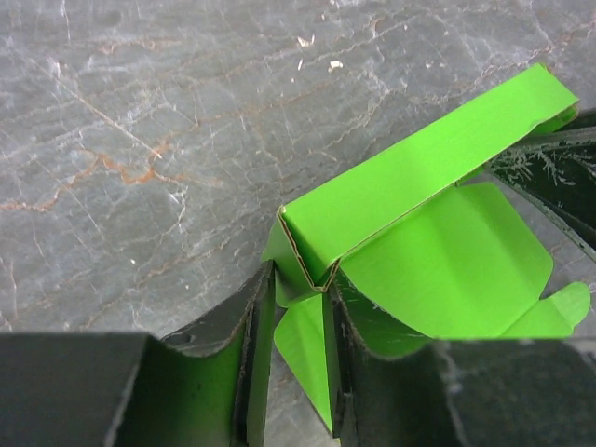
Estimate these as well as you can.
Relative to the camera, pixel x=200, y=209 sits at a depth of 0.190 meters.
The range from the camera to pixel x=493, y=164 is 0.160 meters.
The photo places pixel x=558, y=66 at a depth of 0.263 meters.
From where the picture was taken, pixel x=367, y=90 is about 0.229 meters away.
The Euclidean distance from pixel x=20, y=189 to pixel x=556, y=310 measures 0.291 meters.
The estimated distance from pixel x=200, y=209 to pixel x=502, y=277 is 0.169 meters.
